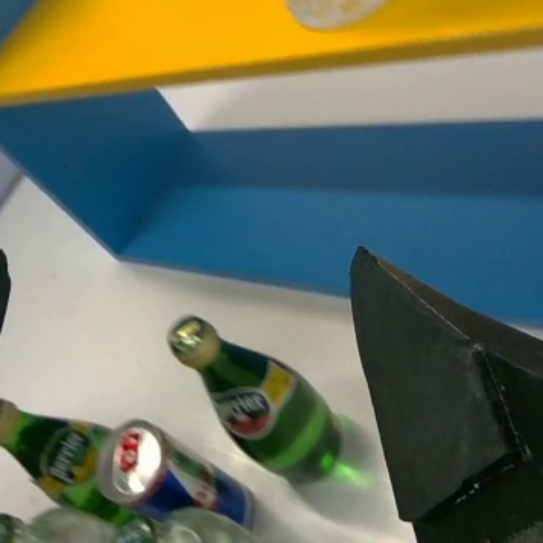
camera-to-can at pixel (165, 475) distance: 369 millimeters.
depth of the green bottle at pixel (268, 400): 377 millimeters.
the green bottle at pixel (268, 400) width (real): 56 millimeters.
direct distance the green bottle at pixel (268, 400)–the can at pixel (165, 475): 79 millimeters.
